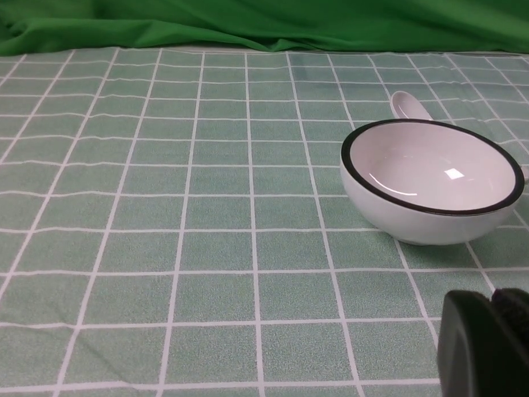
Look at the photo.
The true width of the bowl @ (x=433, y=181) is 0.113 m.
